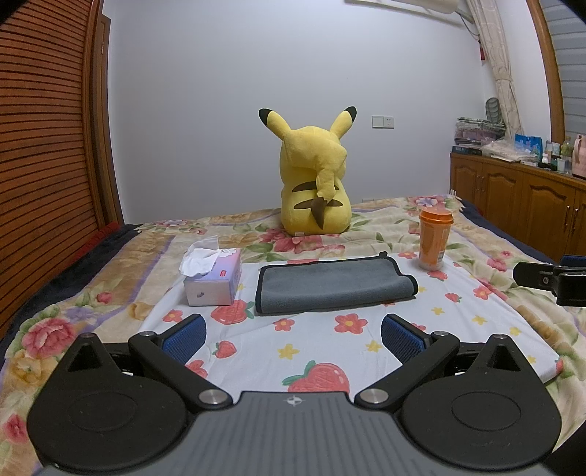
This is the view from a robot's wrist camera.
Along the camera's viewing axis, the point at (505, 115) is one hundred twenty-nine centimetres out.
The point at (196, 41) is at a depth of one hundred thirty-five centimetres.
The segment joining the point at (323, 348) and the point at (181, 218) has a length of one hundred seventy-four centimetres.
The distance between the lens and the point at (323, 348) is thirty-eight centimetres.
